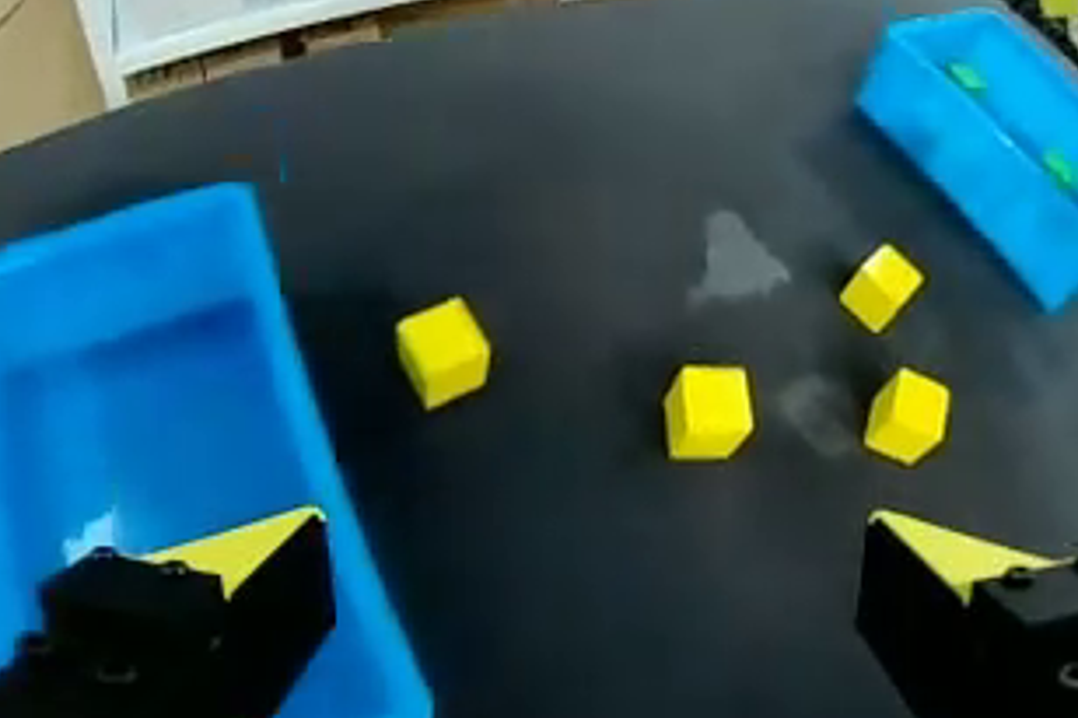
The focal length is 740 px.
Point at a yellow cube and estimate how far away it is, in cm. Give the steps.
Pixel: (439, 341)
Opposite edges: (424, 312), (465, 393)
Apparent size = sqrt((465 - 424)**2 + (393 - 312)**2) = 91 px
Real size ~ 4.0 cm
Depth = focal length * real size / apparent size = 740 * 4.0 / 91 = 32.5 cm
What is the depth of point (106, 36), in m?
1.183
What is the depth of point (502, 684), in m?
0.250
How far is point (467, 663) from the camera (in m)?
0.252
